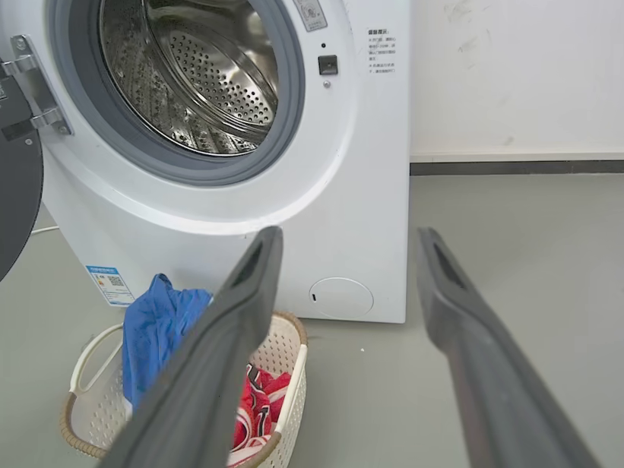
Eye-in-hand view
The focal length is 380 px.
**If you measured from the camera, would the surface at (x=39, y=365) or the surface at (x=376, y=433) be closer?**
surface at (x=376, y=433)

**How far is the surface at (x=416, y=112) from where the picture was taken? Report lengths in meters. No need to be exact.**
1.02

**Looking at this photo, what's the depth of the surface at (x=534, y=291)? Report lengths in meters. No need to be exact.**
0.74

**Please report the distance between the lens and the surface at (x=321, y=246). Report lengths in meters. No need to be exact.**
0.60

